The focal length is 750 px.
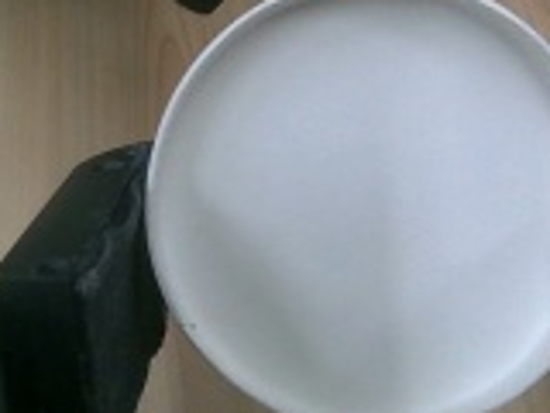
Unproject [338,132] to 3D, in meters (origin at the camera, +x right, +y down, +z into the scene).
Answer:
(0.007, -0.009, 0.086)

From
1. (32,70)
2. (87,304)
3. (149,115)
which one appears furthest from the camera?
(32,70)

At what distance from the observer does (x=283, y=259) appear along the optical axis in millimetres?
87

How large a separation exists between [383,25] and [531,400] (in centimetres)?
16.0

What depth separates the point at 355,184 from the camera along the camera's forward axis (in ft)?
0.281

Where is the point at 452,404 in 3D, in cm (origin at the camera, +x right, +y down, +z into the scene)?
(2.0, 2.2, 8.4)

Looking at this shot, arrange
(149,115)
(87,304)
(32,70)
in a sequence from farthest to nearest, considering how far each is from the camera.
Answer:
(32,70) > (149,115) > (87,304)

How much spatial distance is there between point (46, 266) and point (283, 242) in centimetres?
2.7

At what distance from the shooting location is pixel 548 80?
0.270 feet

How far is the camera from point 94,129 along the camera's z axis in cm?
29.2

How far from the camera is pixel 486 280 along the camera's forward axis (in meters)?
0.085

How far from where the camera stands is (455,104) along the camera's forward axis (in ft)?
0.277

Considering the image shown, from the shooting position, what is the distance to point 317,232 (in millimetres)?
86

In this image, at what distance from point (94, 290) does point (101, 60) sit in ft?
0.833

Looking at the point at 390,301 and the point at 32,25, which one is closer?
the point at 390,301

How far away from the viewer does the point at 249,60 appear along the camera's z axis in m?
0.086

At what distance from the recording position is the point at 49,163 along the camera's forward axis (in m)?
0.288

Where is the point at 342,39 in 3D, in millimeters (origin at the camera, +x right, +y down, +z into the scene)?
(8, -19, 85)

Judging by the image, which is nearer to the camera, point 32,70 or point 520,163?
point 520,163

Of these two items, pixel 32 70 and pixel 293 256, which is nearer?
pixel 293 256

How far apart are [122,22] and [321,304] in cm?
25.8
